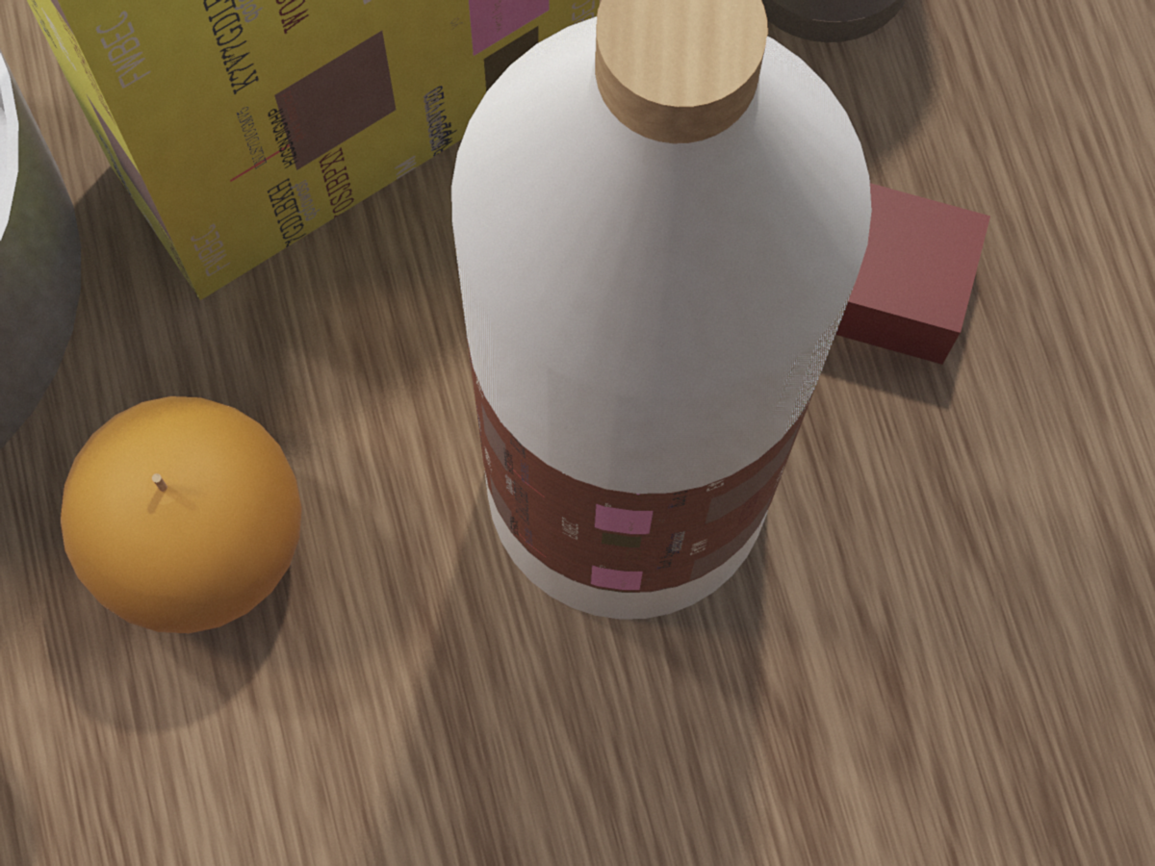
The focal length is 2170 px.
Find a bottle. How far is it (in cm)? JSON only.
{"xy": [651, 292], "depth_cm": 42.1}
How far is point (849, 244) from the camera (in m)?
0.444
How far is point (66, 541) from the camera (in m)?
0.624
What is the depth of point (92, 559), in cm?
61.5
